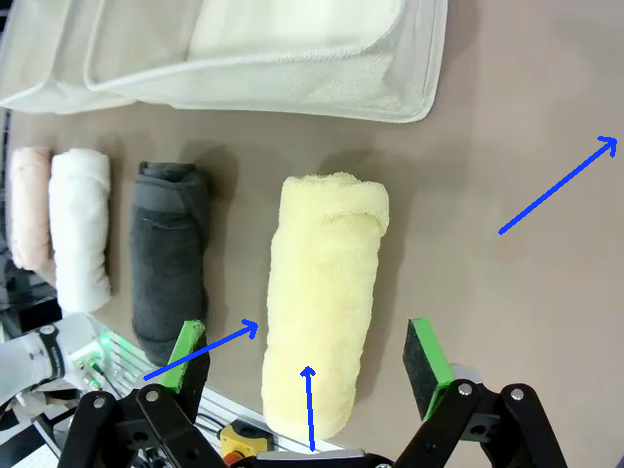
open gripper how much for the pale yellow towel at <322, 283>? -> 7.7 cm
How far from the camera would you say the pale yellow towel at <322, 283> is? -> 23.1 cm
